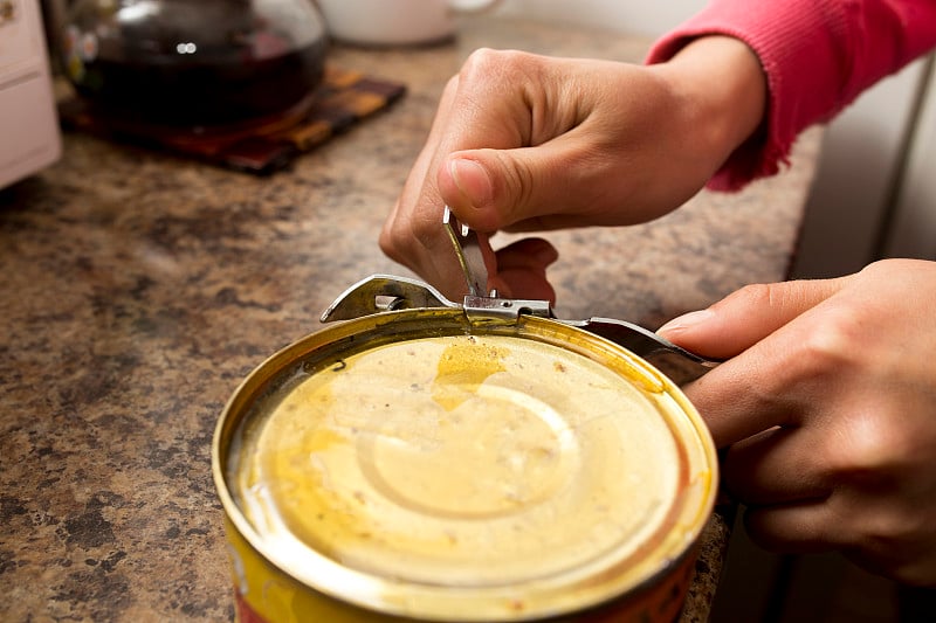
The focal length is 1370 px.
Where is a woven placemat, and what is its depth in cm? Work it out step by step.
Position in the image: (253, 135)
Edges: (63, 125), (405, 90)
Span in pixels = √((405 − 63)² + (125 − 90)²) = 344 px
Physical span ≈ 13.9 cm
Depth = focal length × physical span ÷ span in pixels = 1370 × 13.9 ÷ 344 = 55.4 cm
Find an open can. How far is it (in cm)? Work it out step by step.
Position in the image: (461, 476)
Edges: (215, 472), (714, 479)
Span in pixels = √((714 − 215)² + (479 − 472)²) = 499 px
Physical span ≈ 10.1 cm
Depth = focal length × physical span ÷ span in pixels = 1370 × 10.1 ÷ 499 = 27.7 cm
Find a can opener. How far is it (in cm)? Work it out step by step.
Position in the image: (503, 309)
Edges: (349, 288), (717, 361)
Span in pixels = √((717 − 349)² + (361 − 288)²) = 375 px
Physical span ≈ 9.1 cm
Depth = focal length × physical span ÷ span in pixels = 1370 × 9.1 ÷ 375 = 33.2 cm
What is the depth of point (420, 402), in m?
0.297
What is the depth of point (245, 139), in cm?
54.7
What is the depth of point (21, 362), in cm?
39.3
